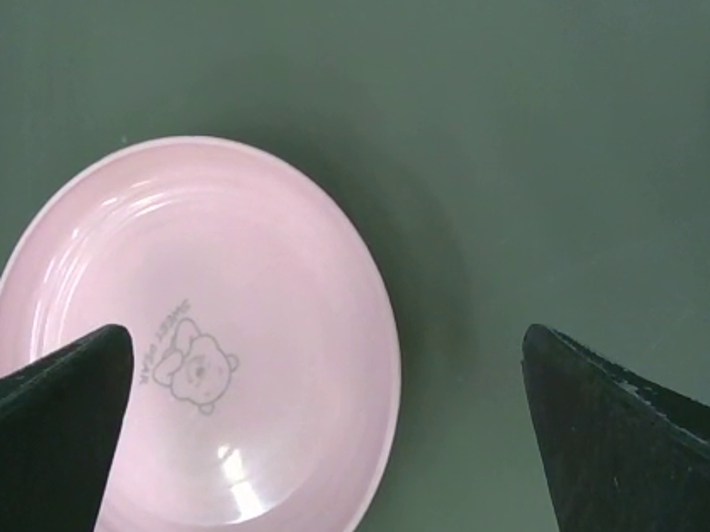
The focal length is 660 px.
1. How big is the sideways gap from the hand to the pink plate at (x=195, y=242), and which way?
Something like 63 millimetres to the left.
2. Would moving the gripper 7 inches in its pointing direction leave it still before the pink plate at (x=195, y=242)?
nope
